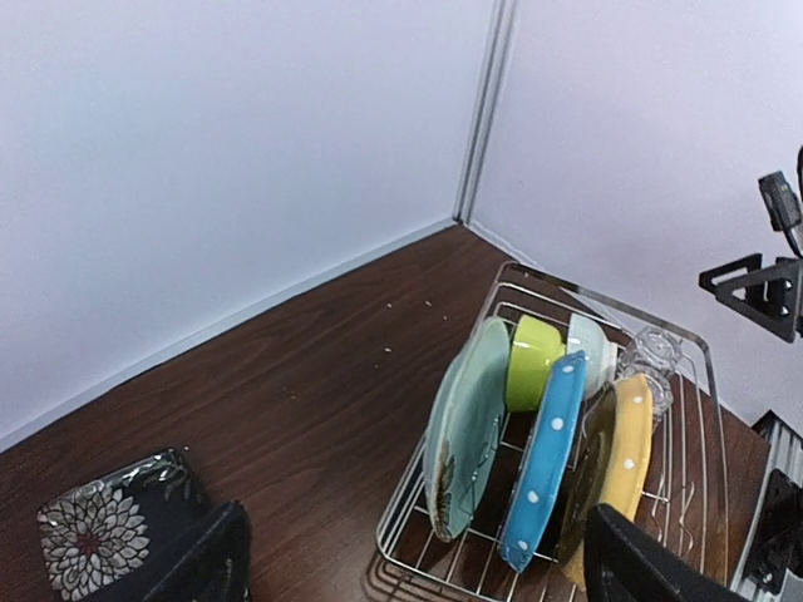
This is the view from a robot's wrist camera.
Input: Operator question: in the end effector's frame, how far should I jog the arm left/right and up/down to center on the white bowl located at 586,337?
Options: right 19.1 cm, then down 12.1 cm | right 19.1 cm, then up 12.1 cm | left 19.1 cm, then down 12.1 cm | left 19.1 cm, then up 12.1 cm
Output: right 19.1 cm, then down 12.1 cm
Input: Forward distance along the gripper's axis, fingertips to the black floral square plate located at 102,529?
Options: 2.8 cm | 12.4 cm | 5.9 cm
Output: 12.4 cm
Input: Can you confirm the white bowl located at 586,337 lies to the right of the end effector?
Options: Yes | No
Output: Yes
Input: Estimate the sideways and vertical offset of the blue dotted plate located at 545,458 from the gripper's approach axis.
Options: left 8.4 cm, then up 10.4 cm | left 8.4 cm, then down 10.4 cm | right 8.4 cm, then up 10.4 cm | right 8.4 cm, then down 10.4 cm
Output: right 8.4 cm, then down 10.4 cm
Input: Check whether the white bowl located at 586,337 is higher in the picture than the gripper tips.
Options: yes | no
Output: yes
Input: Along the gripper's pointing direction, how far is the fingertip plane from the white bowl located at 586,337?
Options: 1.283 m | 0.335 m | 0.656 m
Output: 0.335 m
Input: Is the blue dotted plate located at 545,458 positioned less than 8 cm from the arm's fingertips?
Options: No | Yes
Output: No
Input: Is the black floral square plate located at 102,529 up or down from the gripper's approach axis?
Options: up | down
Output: down
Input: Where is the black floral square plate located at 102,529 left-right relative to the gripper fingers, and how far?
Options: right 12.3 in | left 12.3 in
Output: left 12.3 in
